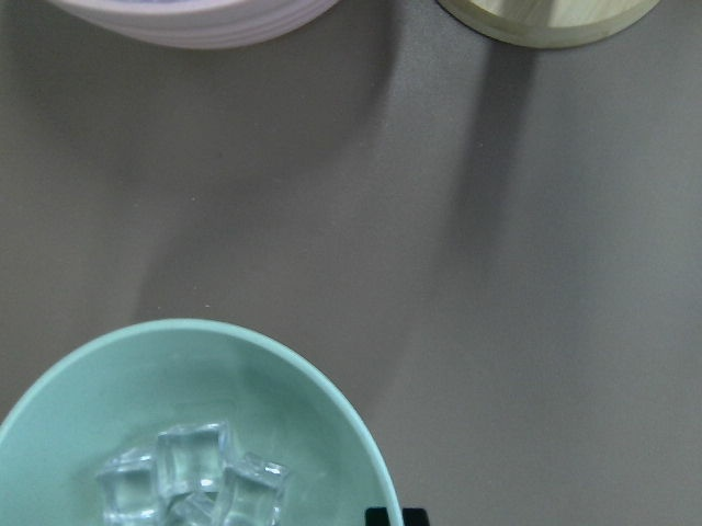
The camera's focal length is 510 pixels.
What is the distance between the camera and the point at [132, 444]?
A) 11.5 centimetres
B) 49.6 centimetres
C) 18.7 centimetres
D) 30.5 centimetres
C
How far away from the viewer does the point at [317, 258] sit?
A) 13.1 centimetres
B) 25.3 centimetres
B
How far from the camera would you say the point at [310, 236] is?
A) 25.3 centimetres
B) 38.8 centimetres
A
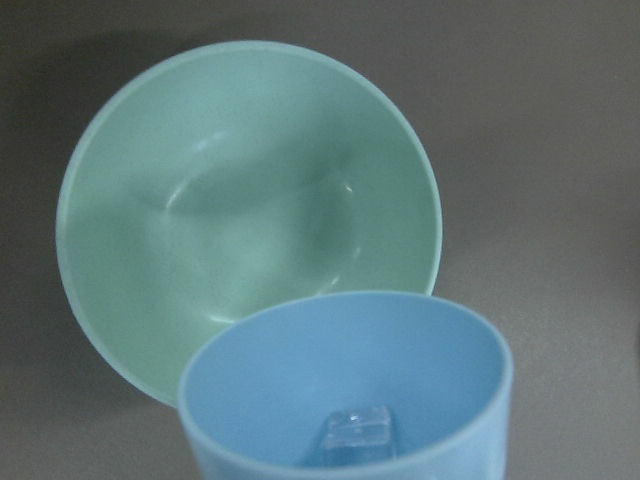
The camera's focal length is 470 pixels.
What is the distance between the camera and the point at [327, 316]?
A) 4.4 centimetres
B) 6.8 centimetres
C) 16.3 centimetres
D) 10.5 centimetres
C
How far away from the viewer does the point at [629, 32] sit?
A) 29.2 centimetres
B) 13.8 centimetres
A
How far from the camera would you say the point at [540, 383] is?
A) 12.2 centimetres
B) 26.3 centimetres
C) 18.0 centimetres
B
